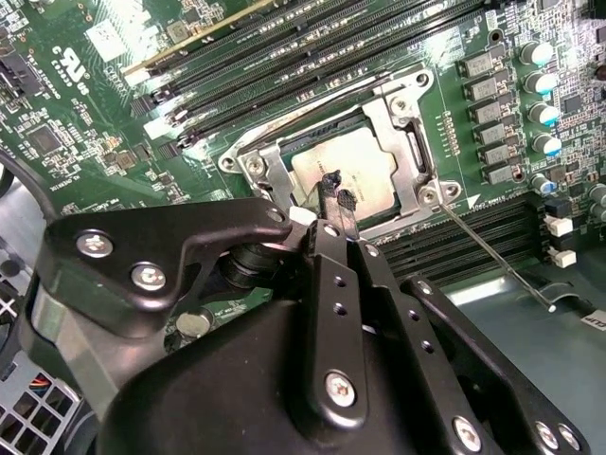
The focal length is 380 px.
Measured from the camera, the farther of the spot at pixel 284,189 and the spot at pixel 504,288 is the spot at pixel 504,288.
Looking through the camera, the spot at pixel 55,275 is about 69 millimetres away.
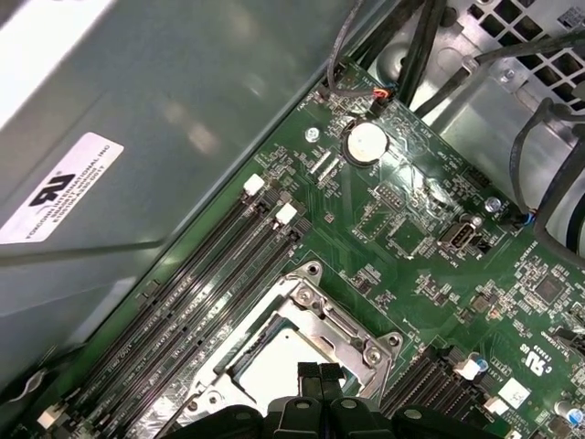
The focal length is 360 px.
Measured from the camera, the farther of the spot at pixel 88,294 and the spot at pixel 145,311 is the spot at pixel 145,311.
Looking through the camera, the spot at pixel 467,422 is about 178 millimetres away.
